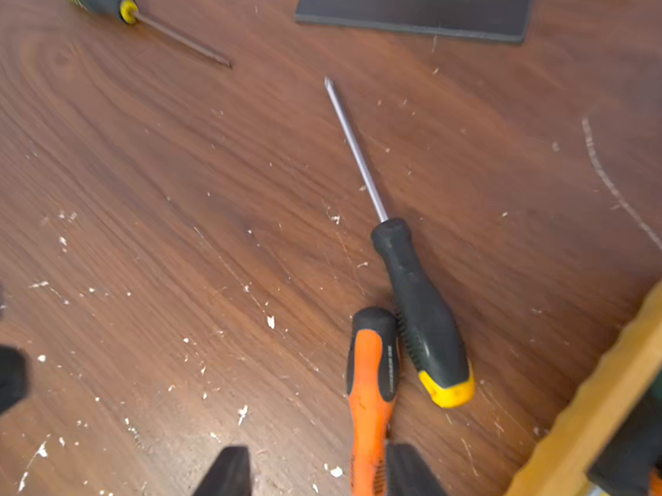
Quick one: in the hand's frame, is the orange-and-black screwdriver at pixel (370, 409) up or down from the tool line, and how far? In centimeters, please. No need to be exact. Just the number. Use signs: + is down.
6
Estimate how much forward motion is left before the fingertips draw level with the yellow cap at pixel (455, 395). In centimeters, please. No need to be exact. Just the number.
7
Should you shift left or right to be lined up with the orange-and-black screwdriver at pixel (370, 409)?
right
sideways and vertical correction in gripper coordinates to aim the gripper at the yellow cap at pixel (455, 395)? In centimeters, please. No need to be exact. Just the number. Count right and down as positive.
7, 5
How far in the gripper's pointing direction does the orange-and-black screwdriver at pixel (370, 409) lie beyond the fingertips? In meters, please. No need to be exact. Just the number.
0.07
